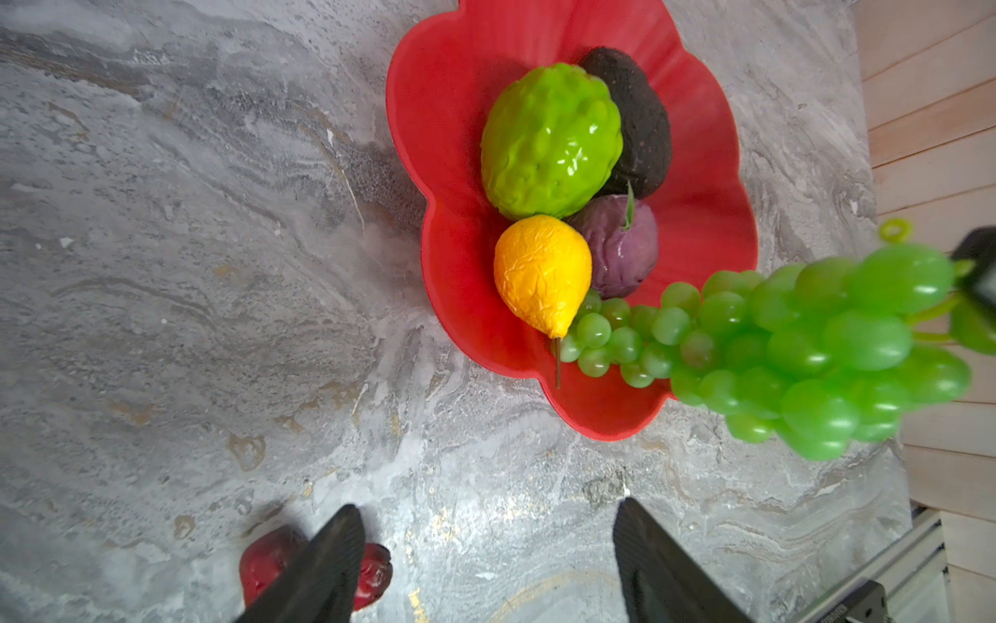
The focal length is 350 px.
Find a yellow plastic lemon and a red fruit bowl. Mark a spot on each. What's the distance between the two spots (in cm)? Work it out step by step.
Yellow plastic lemon: at (541, 252), depth ≈ 16.7 cm
Red fruit bowl: at (468, 50), depth ≈ 17.5 cm
Offset in the image plane ≈ 10.2 cm
Depth offset = 17.5 - 16.7 = 0.8 cm
Total distance = √(offset in the image plane² + depth offset²) = √(10.2² + 0.8²) = 10.2 cm
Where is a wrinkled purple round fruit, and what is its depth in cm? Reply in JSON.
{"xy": [617, 230], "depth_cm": 18.7}
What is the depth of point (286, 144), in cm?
17.0
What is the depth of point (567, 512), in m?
0.22
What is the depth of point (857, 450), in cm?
39.7
